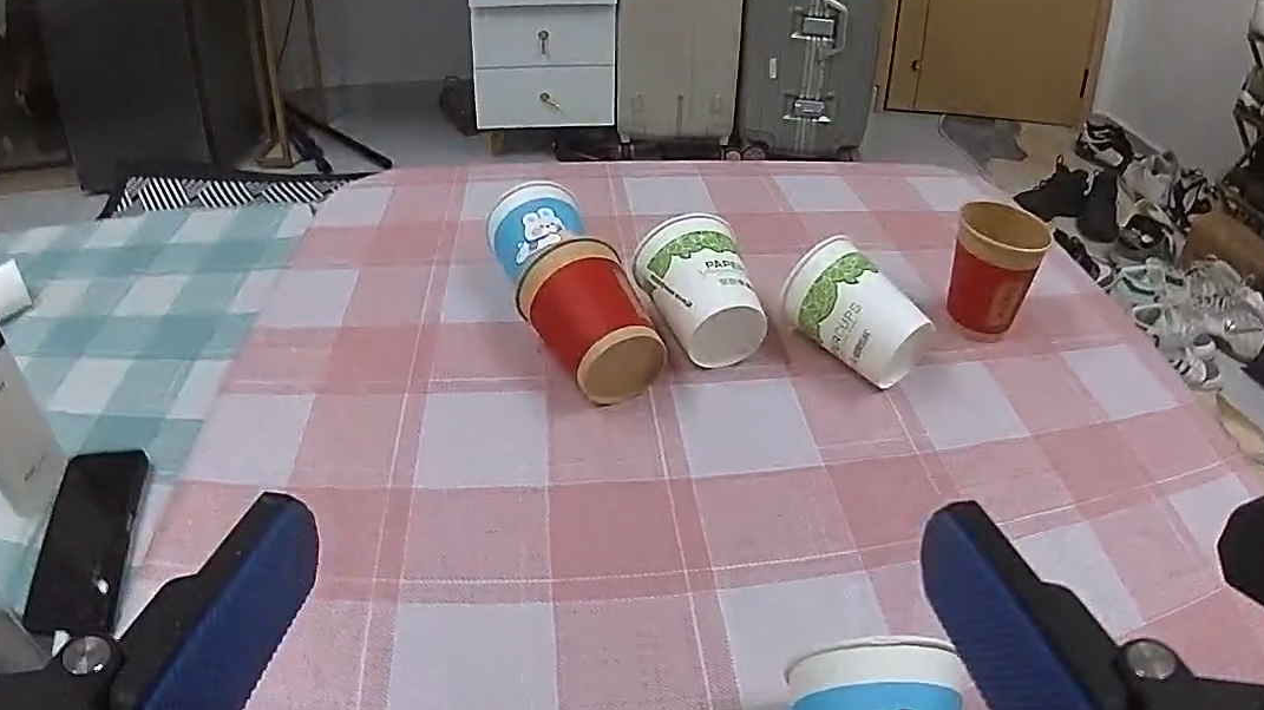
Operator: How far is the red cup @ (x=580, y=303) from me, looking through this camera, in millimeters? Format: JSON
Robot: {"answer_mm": 420}
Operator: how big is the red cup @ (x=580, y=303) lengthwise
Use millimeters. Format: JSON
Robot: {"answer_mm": 103}
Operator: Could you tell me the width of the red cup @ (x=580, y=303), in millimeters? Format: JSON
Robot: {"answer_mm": 60}
